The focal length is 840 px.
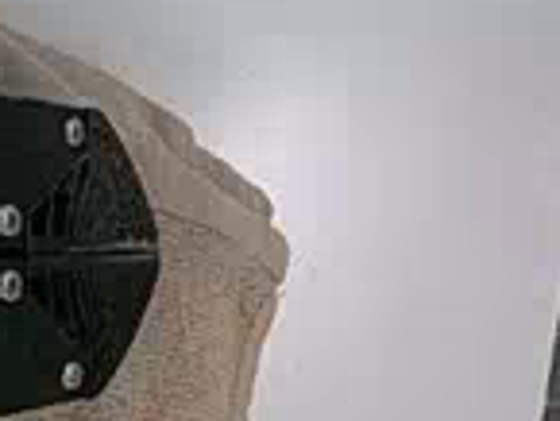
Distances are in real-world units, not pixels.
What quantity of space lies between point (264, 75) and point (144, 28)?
54mm

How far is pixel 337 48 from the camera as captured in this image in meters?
0.35

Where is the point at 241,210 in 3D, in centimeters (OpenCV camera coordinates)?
(-1.0, 0.0, 26.1)

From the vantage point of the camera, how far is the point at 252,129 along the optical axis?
0.30m

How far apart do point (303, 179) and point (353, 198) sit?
0.099ft

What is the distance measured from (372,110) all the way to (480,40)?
0.12 metres

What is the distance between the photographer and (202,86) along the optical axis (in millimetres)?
288

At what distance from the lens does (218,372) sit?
0.815 feet

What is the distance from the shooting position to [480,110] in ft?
1.42

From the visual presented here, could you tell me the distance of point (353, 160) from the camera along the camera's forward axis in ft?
1.13

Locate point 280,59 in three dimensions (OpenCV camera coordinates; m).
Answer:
(0.001, -0.056, 0.319)

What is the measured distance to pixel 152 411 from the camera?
229 millimetres

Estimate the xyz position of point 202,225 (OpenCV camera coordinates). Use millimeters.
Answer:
(-21, 5, 247)

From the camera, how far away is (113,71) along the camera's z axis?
0.26 metres

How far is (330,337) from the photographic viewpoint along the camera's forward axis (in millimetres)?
319

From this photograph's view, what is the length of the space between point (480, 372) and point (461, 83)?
5.79 inches

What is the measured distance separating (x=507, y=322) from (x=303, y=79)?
0.18m
